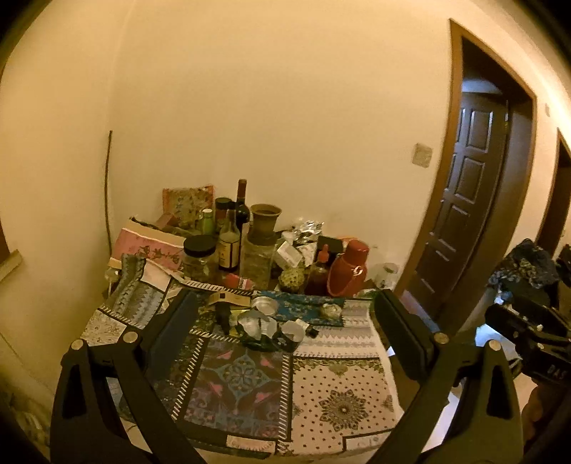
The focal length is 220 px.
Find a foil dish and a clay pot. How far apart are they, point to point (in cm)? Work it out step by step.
Foil dish: at (265, 305), depth ≈ 55.4 cm
Clay pot: at (265, 218), depth ≈ 55.6 cm
Offset in the image plane ≈ 22.9 cm
Depth offset = 55.6 - 55.4 = 0.2 cm
Distance = √(offset in the image plane² + depth offset²) = √(22.9² + 0.2²) = 22.9 cm
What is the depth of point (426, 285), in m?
1.581
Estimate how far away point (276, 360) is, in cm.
41.6
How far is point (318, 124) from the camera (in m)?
0.692
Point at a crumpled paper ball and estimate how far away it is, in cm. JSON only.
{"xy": [330, 309], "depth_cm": 53.7}
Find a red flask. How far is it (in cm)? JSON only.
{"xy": [348, 268], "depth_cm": 55.1}
